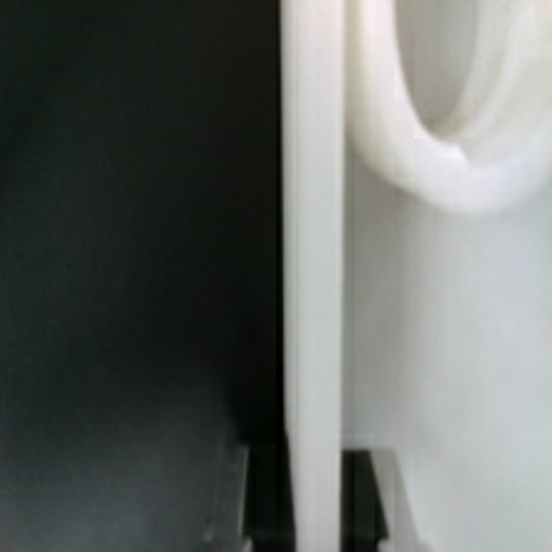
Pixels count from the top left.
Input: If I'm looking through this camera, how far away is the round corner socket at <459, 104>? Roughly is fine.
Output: 10 centimeters
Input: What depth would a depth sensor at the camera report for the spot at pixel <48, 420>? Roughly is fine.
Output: 8 centimeters
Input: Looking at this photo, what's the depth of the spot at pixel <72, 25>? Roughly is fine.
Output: 8 centimeters
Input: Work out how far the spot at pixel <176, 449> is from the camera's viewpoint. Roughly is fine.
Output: 9 centimeters
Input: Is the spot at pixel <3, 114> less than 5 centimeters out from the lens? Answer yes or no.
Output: no
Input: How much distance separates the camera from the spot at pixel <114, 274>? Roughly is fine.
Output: 8 centimeters
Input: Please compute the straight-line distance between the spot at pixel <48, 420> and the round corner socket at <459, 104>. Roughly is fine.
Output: 10 centimeters
